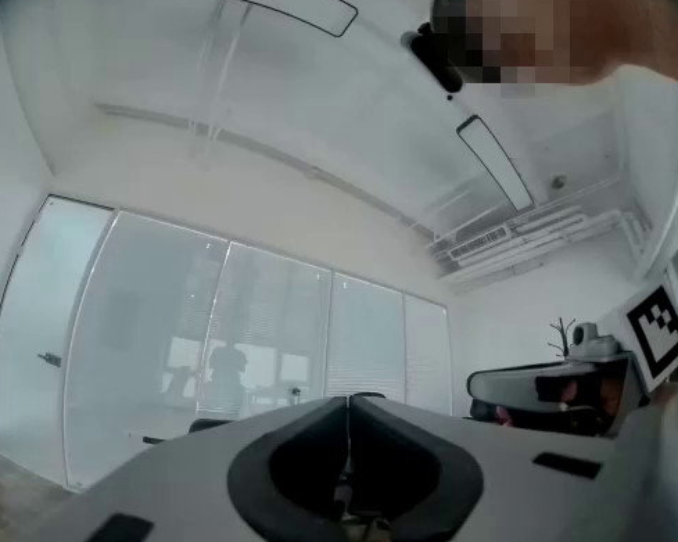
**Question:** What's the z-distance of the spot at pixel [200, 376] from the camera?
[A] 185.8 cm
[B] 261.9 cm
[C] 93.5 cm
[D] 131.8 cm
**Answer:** D

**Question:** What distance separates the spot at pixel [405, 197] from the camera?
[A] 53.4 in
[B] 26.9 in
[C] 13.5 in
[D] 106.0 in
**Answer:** D

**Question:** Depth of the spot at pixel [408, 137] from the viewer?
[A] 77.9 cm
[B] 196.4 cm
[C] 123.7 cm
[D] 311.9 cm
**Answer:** B

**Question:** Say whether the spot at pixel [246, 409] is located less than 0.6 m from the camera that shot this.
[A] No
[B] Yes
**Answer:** A

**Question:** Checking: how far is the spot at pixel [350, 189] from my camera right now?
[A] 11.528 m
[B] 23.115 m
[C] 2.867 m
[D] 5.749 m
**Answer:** C

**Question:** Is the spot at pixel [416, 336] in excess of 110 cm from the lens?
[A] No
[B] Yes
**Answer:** B

